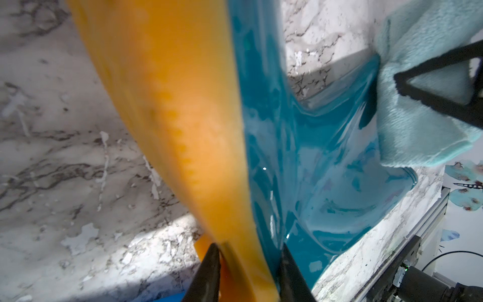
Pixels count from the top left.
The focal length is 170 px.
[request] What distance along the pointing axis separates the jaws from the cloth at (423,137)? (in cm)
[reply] It's 6.7 cm.
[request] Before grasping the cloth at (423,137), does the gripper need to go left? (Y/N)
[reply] N
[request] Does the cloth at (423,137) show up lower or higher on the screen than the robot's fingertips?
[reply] In the picture, the cloth at (423,137) appears higher than the robot's fingertips.
